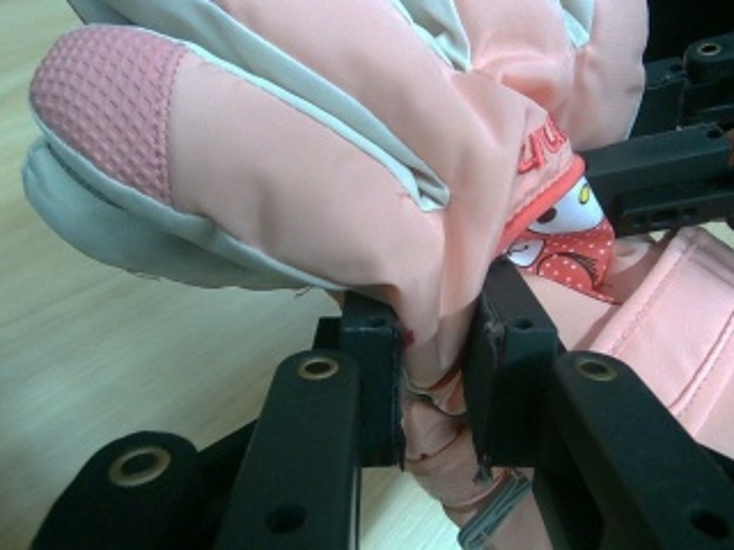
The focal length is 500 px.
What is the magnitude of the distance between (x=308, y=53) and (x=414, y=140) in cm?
2.1

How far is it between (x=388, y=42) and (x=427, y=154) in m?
0.02

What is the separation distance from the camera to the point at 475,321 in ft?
0.28

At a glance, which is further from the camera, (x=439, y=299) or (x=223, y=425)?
(x=223, y=425)

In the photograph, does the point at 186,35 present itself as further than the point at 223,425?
No

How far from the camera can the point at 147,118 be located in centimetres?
6.9

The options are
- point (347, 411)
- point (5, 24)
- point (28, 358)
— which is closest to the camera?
point (347, 411)

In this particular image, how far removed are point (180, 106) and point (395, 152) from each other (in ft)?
0.11

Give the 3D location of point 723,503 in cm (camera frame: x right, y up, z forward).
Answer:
(3.4, -2.2, 4.7)

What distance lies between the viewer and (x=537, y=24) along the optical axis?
0.291ft

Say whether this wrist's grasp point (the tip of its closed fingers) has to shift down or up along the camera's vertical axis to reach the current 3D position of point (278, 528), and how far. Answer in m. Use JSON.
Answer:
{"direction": "down", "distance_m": 0.019}

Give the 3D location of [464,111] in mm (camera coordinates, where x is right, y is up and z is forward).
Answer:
(16, 27, 80)

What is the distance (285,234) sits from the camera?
0.08 metres

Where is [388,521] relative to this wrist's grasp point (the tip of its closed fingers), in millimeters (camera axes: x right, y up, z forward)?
(-3, -105, 112)

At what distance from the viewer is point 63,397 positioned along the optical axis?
8.46 inches

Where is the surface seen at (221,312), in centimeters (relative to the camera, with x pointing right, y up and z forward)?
(-7.3, -1.9, 25.0)

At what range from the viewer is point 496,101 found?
0.08 m

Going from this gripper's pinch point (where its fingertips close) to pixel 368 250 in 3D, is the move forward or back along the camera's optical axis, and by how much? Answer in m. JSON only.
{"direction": "back", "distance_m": 0.034}

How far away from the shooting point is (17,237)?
24.3 centimetres

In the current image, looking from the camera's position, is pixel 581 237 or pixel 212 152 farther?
pixel 581 237

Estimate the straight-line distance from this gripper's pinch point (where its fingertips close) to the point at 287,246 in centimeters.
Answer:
4.4

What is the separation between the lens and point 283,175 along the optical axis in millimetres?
73

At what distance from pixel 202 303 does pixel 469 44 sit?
20.1 centimetres

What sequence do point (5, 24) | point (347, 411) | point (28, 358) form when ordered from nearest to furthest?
point (347, 411) < point (28, 358) < point (5, 24)

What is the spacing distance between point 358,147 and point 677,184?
71mm

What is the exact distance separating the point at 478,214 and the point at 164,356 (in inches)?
7.67

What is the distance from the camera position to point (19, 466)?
20.0 centimetres
